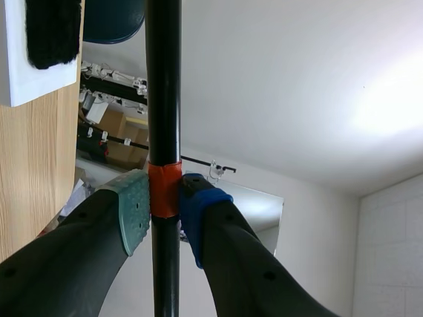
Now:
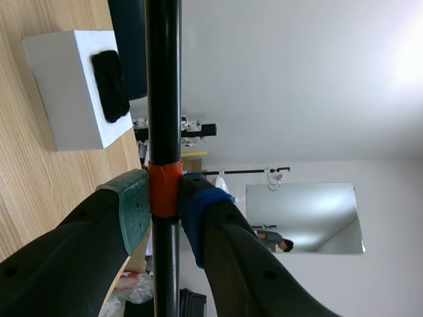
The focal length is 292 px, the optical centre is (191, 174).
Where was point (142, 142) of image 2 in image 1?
[92, 91]
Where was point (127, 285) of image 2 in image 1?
hidden
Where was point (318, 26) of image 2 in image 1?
[312, 39]
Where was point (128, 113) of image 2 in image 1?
[74, 62]
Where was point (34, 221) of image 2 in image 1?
out of view
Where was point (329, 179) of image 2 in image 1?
[264, 188]
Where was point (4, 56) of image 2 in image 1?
out of view
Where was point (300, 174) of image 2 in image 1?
[240, 175]
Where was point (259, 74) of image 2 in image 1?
[237, 65]
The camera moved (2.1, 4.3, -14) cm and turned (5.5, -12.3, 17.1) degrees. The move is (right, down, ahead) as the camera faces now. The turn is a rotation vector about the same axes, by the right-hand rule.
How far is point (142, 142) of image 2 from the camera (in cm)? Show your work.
Same point in image 1: (92, 91)
Lens distortion: small
Without the rotation = (92, 91) rotated by (-5.5, 12.3, -17.1) degrees = (144, 145)
Disparity in y = 145 - 142 = 3 px, too small to triangulate
Depth ≈ 229.2 cm
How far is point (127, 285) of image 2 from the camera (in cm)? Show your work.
Same point in image 1: hidden, so can't triangulate
Depth ≈ 223.8 cm
